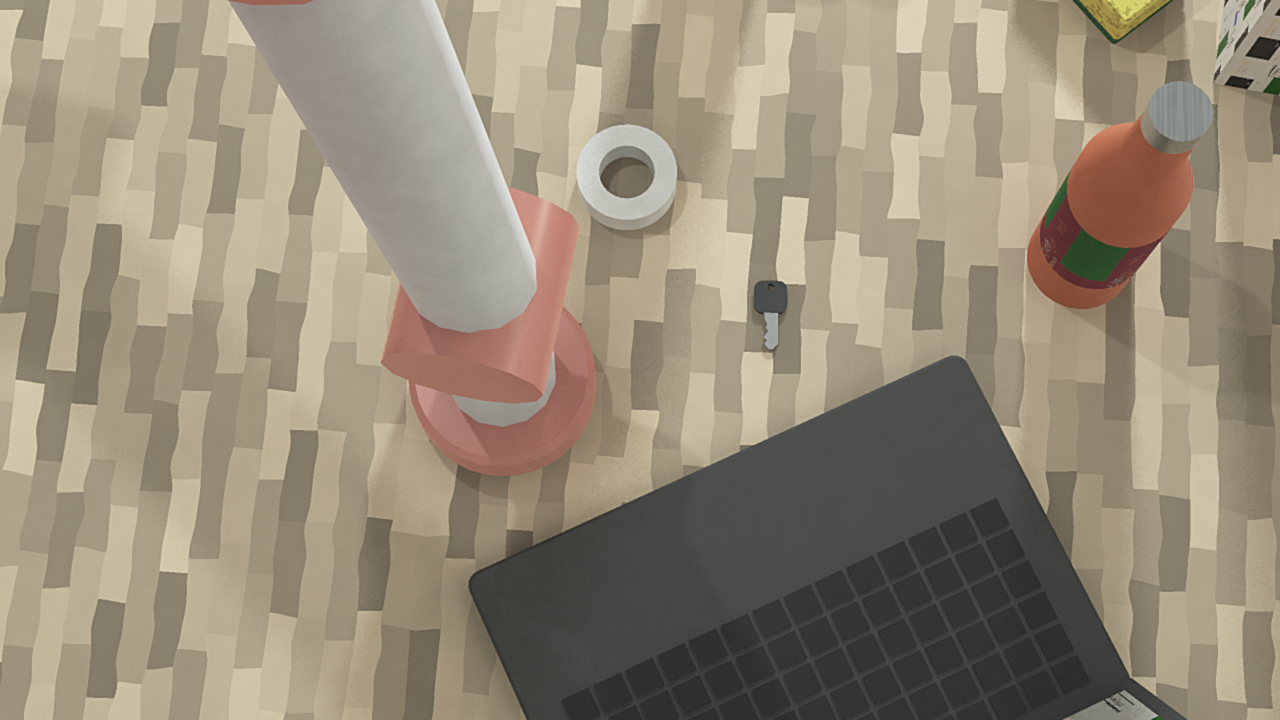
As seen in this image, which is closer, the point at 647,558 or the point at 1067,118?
the point at 647,558

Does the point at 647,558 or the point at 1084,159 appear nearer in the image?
the point at 1084,159

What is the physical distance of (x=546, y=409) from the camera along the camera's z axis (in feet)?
3.719

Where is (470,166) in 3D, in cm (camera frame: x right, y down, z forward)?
(-6.4, -7.3, 78.7)

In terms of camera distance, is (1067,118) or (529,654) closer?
(529,654)

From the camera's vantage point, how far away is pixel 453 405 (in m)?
1.134

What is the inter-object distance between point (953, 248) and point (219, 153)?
0.429 metres

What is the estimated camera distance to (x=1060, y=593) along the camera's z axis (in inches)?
44.55

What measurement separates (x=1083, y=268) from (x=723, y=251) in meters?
0.205

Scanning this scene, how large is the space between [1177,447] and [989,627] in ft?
0.499

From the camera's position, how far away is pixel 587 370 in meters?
1.139

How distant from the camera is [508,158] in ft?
3.960

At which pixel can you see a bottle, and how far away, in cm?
(1119, 200), 103.5 cm

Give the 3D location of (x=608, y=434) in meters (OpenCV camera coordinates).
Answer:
(-0.018, 0.042, 1.166)

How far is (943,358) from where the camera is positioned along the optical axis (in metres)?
1.167

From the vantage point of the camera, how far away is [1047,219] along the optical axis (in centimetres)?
113.3

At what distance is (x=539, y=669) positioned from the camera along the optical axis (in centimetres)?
112.1

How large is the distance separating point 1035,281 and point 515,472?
1.037 feet
